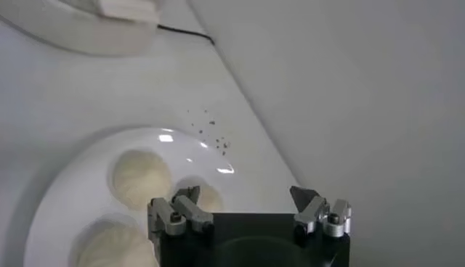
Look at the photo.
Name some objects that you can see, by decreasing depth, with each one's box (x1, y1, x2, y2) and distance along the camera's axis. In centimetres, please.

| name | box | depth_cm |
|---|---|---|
| round white dough bun | [174, 176, 224, 213] | 41.3 |
| round white dough bun | [113, 150, 172, 210] | 35.2 |
| white plastic object | [0, 0, 158, 56] | 34.1 |
| white plate | [24, 128, 254, 267] | 28.9 |
| round white dough bun | [78, 226, 158, 267] | 26.1 |

